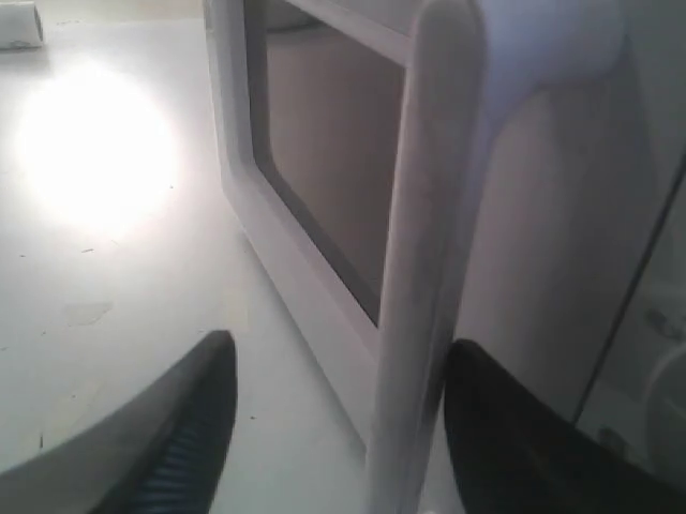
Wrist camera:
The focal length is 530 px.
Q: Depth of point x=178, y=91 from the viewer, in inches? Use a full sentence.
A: The z-distance from the camera to point x=178, y=91 is 28.1in.
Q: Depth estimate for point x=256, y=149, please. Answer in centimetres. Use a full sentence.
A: The estimated depth of point x=256, y=149 from the camera is 36.4cm.
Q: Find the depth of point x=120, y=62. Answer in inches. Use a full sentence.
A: The distance between the lens and point x=120, y=62 is 31.5in.
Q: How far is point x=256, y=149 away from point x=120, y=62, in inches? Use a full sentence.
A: Point x=256, y=149 and point x=120, y=62 are 21.8in apart.
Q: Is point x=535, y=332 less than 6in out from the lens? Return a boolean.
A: true
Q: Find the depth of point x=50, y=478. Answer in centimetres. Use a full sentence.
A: The camera is separated from point x=50, y=478 by 6.3cm.
